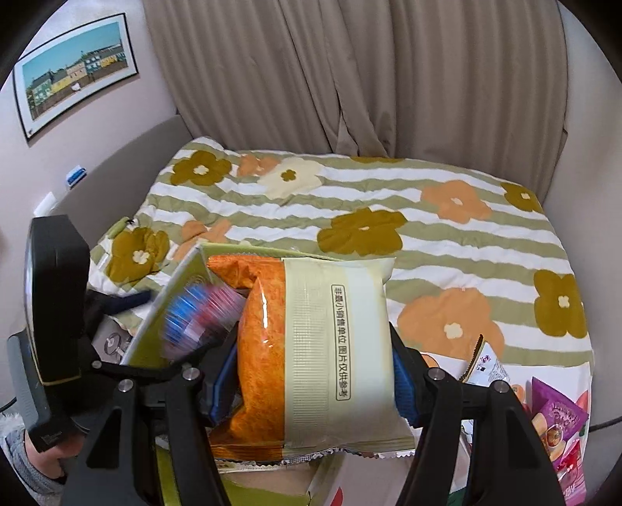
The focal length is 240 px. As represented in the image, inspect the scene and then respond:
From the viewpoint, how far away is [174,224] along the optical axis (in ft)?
2.570

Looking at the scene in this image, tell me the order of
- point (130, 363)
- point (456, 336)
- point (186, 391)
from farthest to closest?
point (456, 336) → point (130, 363) → point (186, 391)

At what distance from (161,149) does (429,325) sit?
1.421m

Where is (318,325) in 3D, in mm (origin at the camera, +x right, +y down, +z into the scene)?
(3, 23, 91)

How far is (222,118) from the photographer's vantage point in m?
1.120

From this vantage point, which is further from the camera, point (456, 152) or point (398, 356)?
point (456, 152)

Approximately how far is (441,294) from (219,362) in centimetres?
57.5

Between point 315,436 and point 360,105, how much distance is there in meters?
1.113

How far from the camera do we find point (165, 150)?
1017mm

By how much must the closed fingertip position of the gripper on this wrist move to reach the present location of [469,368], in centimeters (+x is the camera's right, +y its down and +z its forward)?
(17.8, 8.0, 7.9)

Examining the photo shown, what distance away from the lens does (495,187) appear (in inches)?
30.13

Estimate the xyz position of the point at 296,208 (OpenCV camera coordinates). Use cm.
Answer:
(-5.5, -20.4, 83.5)

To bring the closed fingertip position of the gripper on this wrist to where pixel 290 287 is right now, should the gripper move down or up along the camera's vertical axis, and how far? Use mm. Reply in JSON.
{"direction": "up", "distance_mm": 28}

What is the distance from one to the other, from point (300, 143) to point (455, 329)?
1.183 meters

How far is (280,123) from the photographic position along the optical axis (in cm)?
113.9

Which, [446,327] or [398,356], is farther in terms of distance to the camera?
[446,327]

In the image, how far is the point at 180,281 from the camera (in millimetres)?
277

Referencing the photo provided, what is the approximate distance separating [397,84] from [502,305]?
38.12 inches

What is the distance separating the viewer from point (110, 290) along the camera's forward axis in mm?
617

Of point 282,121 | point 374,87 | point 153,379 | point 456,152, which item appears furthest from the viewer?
point 282,121

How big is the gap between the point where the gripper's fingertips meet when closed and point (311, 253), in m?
0.545

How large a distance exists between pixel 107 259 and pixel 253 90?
1.062 metres

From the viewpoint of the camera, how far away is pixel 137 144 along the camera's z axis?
0.865m

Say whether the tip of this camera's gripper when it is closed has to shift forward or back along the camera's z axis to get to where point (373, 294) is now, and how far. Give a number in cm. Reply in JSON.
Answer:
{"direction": "back", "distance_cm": 2.7}

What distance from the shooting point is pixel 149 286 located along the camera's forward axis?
2.201ft

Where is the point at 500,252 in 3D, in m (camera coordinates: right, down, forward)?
(0.585, -0.041, 0.567)

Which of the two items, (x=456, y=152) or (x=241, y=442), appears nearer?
(x=241, y=442)
